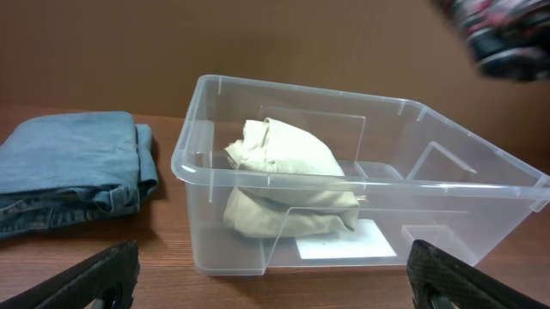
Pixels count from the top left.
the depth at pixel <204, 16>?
489 mm
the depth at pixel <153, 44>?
501 mm
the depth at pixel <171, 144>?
487 mm
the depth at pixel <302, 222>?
249 mm
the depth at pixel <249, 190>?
216 mm
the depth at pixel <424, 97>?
639 mm
